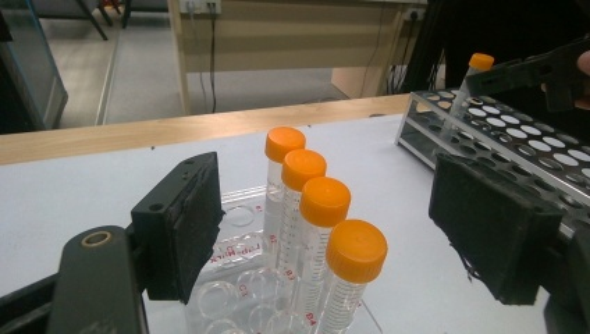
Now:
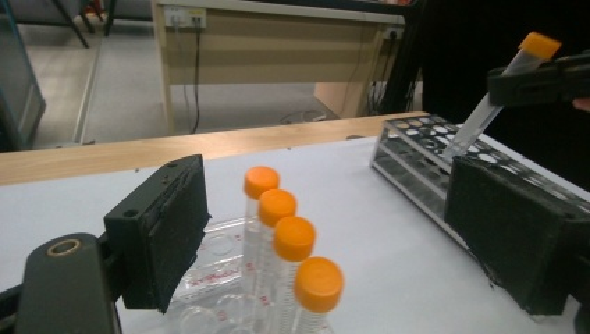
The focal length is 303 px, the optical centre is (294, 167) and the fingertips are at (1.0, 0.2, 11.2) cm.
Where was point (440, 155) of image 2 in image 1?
[478, 127]
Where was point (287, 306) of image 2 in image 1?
[315, 281]
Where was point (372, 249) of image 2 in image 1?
[401, 227]
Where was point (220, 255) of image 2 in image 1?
[241, 226]
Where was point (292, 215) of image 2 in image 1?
[322, 175]
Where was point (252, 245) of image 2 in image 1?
[275, 216]
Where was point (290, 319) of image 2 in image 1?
[319, 295]
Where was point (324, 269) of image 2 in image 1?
[363, 232]
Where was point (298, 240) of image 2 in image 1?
[330, 201]
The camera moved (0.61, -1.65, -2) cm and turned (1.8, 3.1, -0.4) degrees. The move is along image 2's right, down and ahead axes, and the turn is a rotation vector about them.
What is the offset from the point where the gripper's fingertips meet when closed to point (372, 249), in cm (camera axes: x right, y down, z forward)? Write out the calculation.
Same point in image 1: (401, 227)
Lens distortion: small, but the point shifts too little to triangulate reliably
Depth by eye ~ 30.3 cm
Right of the camera = (x - centre x) * depth / focal length = (372 - 294) * 30.3 / 303 = 7.8 cm
Down from the camera = (y - centre y) * depth / focal length = (249 - 167) * 30.3 / 303 = 8.2 cm
From the fingertips = (right, down, depth) - fingertips = (7.8, 8.2, 30.3) - (1.0, 0.2, 11.2) = (6.8, 8.0, 19.1) cm
Would the fingertips close on that exact spot? no
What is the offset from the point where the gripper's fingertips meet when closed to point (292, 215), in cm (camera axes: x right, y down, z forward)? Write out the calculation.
Same point in image 1: (322, 175)
Lens distortion: small
With the camera's turn undone = (322, 175) rotated by (-1.8, -3.1, 0.4) degrees = (305, 185)
Shift in y = 185 - 215 = -30 px
Pixels from centre = 185 - 167 = 18 px
Depth = (focal length * move down - pixels from centre * move ahead) / shift = (303 * (-1.65) - 18 * (-2)) / (-30) = (-499.95 - (-36)) / (-30) = -463.95 / (-30) = 15.5 cm
Right of the camera = (x - centre x) * depth / focal length = (292 - 294) * 15.5 / 303 = -0.1 cm
Down from the camera = (y - centre y) * depth / focal length = (215 - 167) * 15.5 / 303 = 2.5 cm
From the fingertips = (right, down, depth) - fingertips = (-0.1, 2.5, 15.5) - (1.0, 0.2, 11.2) = (-1.1, 2.3, 4.3) cm
Would the fingertips close on that exact spot? no
